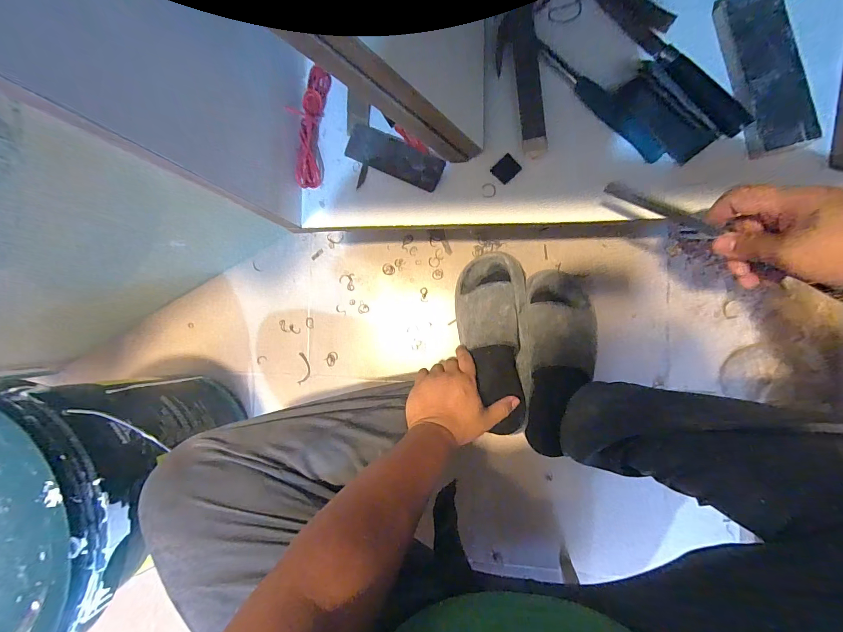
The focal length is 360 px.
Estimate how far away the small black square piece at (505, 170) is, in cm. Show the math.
Endpoints: (496, 178), (516, 159)
Actual size ≈ 3.4 cm
Size in the image = sqrt((516 - 496)^2 + (178 - 159)^2) = 28 px
Depth = focal length * actual size / size in the image = 360 * 3.4 / 28 = 43.7 cm
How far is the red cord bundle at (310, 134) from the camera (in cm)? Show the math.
Endpoints: (318, 66), (306, 189)
Actual size ≈ 16.0 cm
Size in the image = sqrt((318 - 306)^2 + (189 - 66)^2) = 124 px
Depth = focal length * actual size / size in the image = 360 * 16.0 / 124 = 46.5 cm
